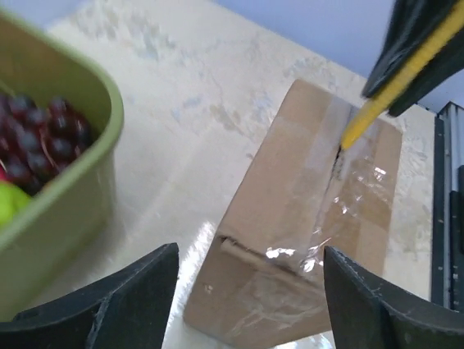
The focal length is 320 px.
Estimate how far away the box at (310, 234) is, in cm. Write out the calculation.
Physical size ≈ 9.8 cm
Endpoints: (233, 195), (382, 270)
Apparent size = sqrt((382 - 233)^2 + (270 - 195)^2) = 167 px
Depth = focal length * physical size / apparent size = 320 * 9.8 / 167 = 18.8 cm
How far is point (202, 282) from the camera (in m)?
0.226
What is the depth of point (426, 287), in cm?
46.9
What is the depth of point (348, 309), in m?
0.106
